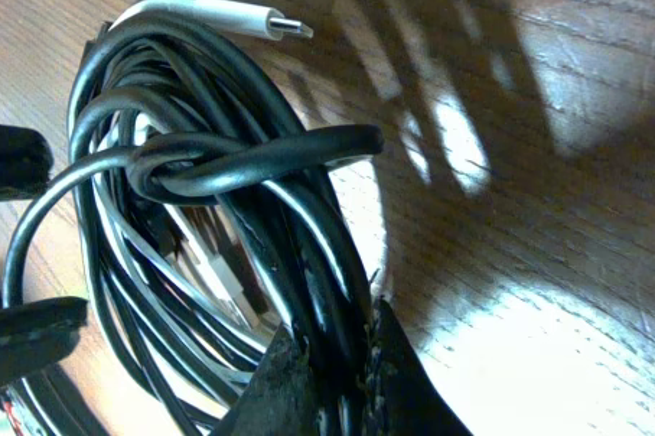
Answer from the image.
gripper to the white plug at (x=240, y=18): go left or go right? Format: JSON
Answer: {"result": "left"}
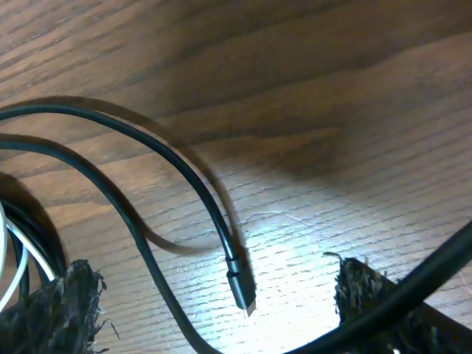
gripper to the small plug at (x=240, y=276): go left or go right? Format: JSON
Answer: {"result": "right"}
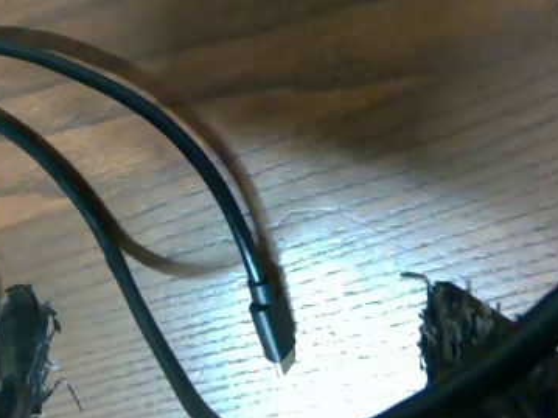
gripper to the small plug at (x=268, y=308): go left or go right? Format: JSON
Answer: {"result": "right"}
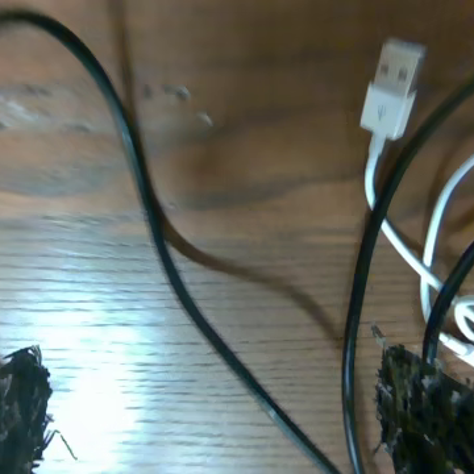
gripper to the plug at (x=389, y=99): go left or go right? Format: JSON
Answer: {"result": "right"}
